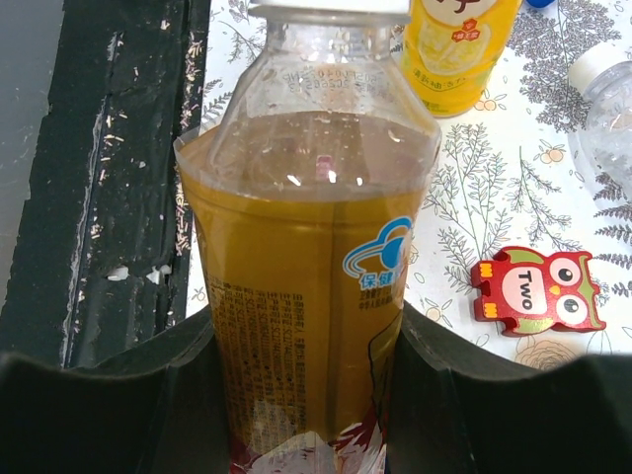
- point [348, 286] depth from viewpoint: 75mm
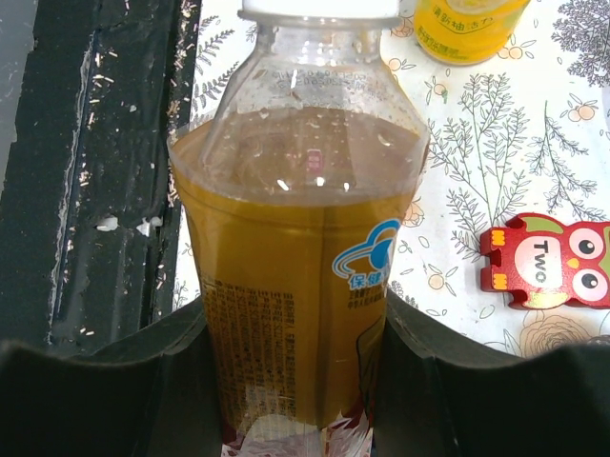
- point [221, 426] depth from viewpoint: 104mm
